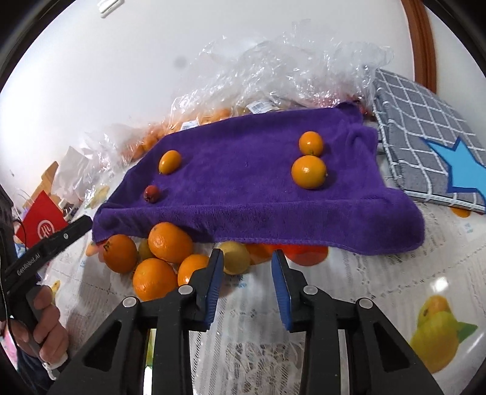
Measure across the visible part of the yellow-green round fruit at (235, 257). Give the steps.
Actual span ≈ 2.6 cm
Endpoints: (231, 241), (239, 274)
Span in the image = sqrt((239 - 231)^2 + (274 - 241)^2) = 34 px
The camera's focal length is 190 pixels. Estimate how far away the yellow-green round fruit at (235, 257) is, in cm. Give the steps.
Distance = focal length * actual span / span in the image = 190 * 2.6 / 34 = 14.5 cm
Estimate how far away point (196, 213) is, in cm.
15.2
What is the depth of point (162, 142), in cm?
32.8
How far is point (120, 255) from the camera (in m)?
0.15
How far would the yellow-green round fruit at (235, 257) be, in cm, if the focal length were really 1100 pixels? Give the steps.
Distance = focal length * actual span / span in the image = 1100 * 2.6 / 34 = 84.1 cm
